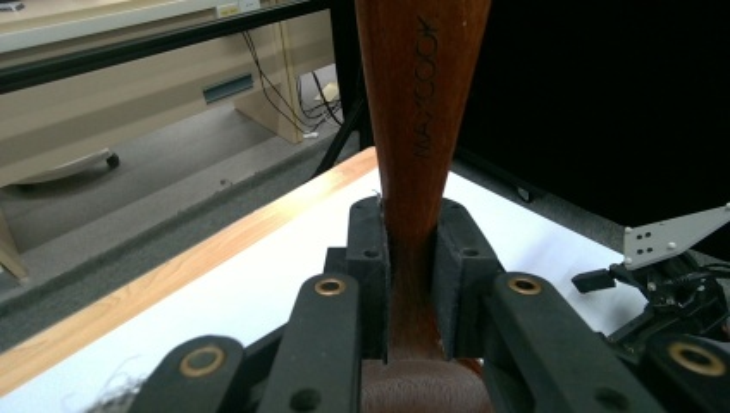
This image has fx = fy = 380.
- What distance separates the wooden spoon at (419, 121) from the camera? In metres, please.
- 0.069 meters
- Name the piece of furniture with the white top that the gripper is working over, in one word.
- Table
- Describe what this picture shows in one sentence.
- A black robotic gripper holds a brown wooden utensil upright over a white table with a wood-coloured edge, with a desk and cables in the background.
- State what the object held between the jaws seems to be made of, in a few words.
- Dark reddish-brown wood
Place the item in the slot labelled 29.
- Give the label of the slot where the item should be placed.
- The item should go in the slot labelled 29.
